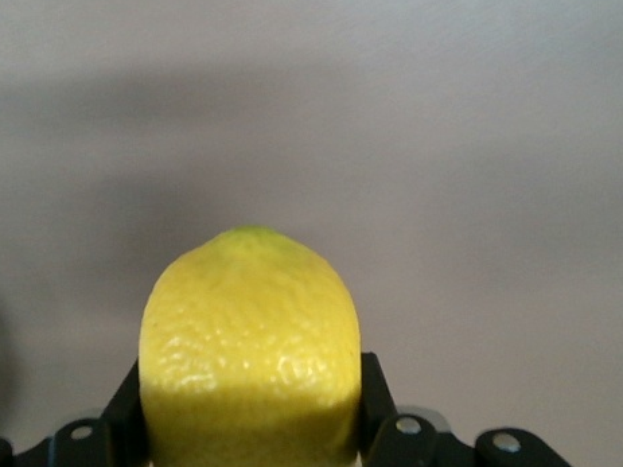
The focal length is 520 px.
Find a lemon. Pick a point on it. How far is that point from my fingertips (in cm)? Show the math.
Where the fingertips would meet: at (258, 373), depth ≈ 16.4 cm
Lemon: at (252, 342), depth ≈ 11.8 cm
Forward = object depth - fingertip depth = 11.8 - 16.4 = -4.6 cm
Right of the fingertips ≈ 0.2 cm
Down from the fingertips ≈ -2.4 cm
Total distance = √(forward² + right² + down²) = √((-4.6)² + 0.2² + (-2.4)²) = 5.2 cm
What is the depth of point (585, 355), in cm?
31.6
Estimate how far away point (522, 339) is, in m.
0.314
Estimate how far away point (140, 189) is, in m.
0.293
